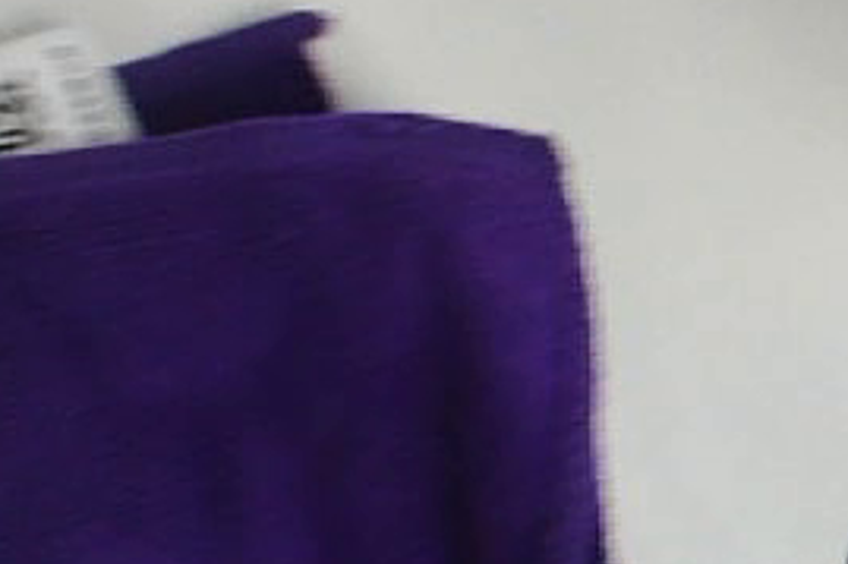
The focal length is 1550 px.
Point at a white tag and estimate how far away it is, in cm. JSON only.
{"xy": [7, 102], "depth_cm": 20.6}
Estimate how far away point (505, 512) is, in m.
0.227
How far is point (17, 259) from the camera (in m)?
0.200
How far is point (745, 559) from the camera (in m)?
0.258
